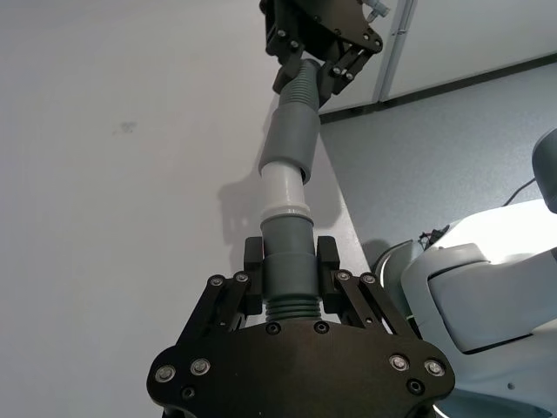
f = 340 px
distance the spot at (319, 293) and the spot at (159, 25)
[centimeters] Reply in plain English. Straight-line distance, the spot at (319, 293) to the spot at (159, 25): 42.0 cm.
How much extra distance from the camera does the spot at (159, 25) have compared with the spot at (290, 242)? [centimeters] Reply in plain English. How much farther the spot at (159, 25) is than the spot at (290, 242) from the camera: 26.2 cm.
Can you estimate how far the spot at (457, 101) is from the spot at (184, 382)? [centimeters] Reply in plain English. The direct distance between the spot at (184, 382) and the spot at (457, 101) works out to 152.6 cm.
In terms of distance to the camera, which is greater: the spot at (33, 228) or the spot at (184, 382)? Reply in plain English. Of the spot at (33, 228) and the spot at (184, 382), the one with the larger depth is the spot at (33, 228).
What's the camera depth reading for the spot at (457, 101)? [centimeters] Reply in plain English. The camera is separated from the spot at (457, 101) by 134.8 cm.
